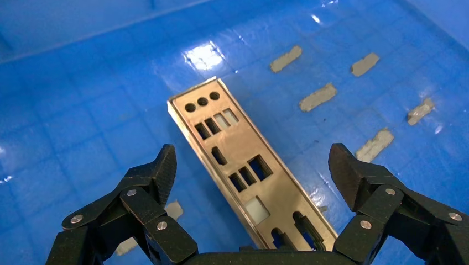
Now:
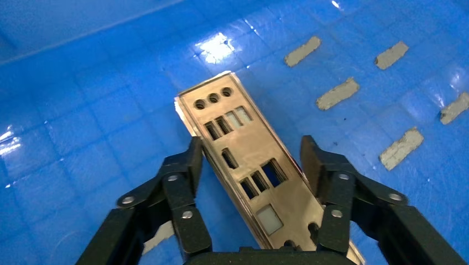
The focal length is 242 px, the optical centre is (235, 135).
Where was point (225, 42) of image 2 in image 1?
[215, 49]
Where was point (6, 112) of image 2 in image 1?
[2, 110]
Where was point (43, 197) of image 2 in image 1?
[40, 191]
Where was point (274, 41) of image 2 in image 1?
[260, 49]
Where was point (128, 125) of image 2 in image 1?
[123, 123]
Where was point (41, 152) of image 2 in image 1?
[38, 148]
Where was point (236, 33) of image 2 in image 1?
[226, 42]
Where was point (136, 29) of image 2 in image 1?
[131, 35]
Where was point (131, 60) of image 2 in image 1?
[126, 63]
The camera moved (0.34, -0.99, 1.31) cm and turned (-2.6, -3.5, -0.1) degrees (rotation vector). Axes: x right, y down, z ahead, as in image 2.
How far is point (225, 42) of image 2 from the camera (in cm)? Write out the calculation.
Same point in image 1: (215, 49)
Lens distortion: small
With the camera's turn undone = (215, 49) rotated by (2.6, 3.5, 0.1) degrees = (230, 37)
Disparity in x = 230 - 225 = 5 px, too small to triangulate
Depth ~ 20.7 cm
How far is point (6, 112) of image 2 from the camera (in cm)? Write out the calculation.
Same point in image 1: (2, 110)
Lens distortion: small
With the camera's turn undone = (2, 110) rotated by (2.6, 3.5, 0.1) degrees = (28, 100)
Disparity in x = 28 - 6 = 22 px
Pixels from centre = 28 - 235 = -207 px
Depth = (focal length * move right - pixels from centre * move ahead) / disparity = (242 * 0.34 - (-207) * 1.31) / 22 = (82.28 - (-271.17)) / 22 = 353.45 / 22 = 16.1 cm
